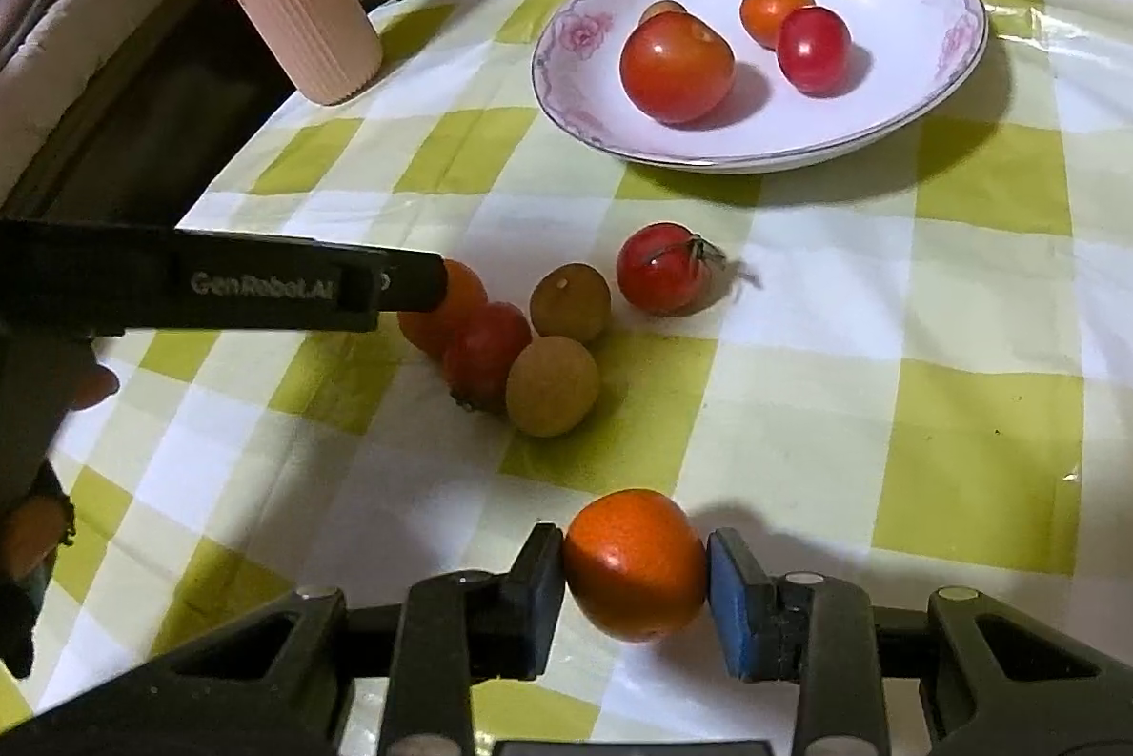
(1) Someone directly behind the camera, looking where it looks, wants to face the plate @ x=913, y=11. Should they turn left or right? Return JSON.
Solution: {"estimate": "right"}
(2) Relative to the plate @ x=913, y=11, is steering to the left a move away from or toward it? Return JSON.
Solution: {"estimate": "away from"}
